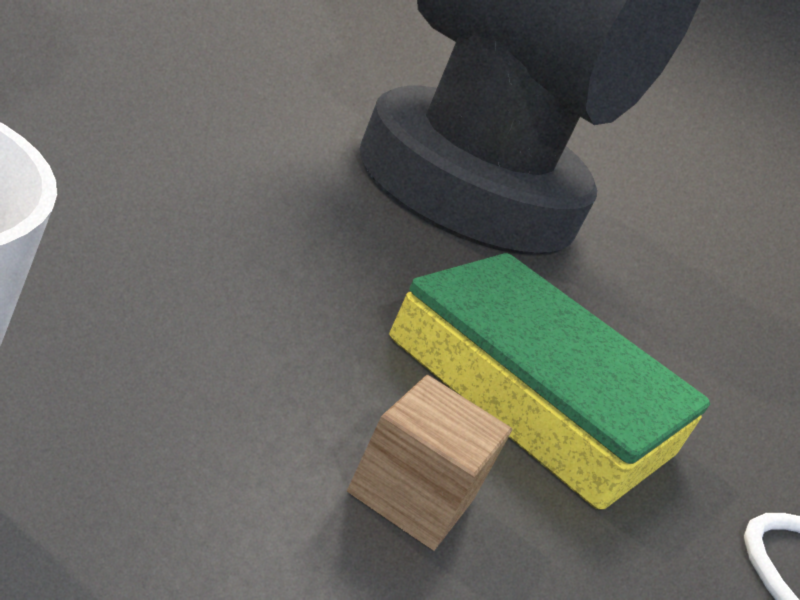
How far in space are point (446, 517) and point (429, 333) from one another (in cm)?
10.1

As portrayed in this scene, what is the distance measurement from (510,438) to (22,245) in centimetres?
21.8

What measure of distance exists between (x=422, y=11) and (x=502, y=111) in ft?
0.233

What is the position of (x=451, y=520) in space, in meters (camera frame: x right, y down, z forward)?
(0.016, 0.067, 0.301)

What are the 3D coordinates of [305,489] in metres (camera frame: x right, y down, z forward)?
(-0.030, 0.059, 0.308)

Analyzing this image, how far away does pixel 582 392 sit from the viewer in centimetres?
36.1

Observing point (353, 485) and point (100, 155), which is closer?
point (353, 485)

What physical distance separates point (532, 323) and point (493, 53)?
16.5 centimetres

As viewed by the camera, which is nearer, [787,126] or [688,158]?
[688,158]

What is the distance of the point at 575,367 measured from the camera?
1.230 feet

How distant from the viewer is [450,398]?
12.55 inches

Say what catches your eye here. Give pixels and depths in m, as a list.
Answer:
- sponge [549, 374]: 0.363 m

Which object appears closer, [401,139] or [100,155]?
[100,155]

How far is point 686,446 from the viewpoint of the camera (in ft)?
1.366

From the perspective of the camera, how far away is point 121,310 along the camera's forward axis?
1.149 ft

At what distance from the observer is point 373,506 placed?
1.019 ft

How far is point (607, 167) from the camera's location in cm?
69.9

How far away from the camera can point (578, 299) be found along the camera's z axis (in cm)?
49.8
